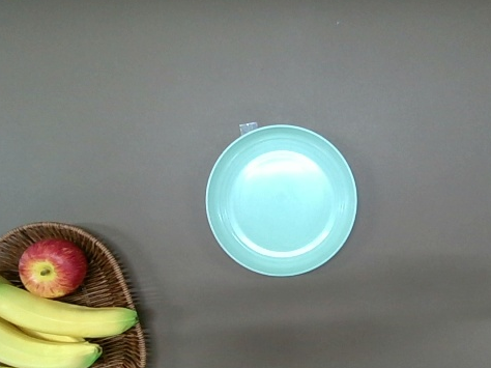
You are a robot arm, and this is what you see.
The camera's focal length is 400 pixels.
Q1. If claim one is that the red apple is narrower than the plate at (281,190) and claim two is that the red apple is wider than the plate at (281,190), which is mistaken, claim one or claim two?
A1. claim two

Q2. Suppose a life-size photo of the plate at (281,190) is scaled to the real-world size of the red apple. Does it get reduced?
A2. yes

